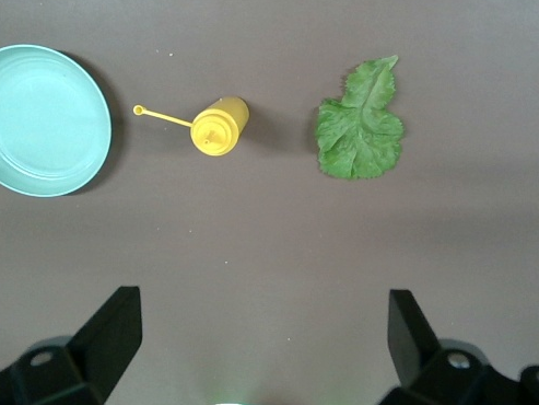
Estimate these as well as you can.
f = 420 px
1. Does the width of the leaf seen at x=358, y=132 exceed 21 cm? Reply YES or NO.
NO
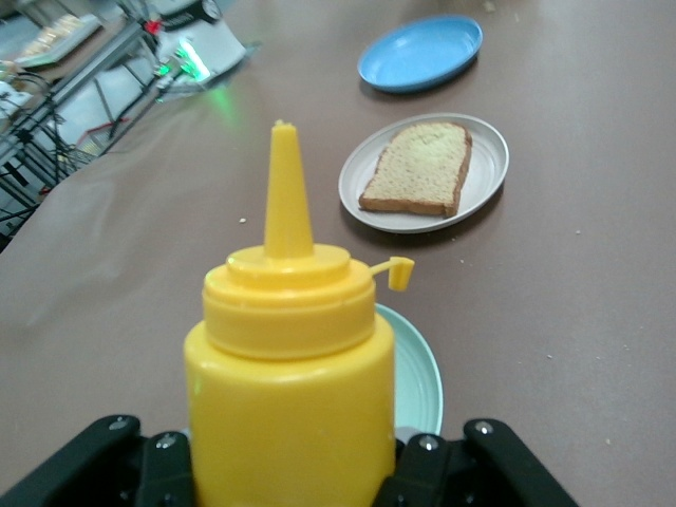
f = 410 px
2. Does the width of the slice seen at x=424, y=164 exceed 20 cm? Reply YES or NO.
NO
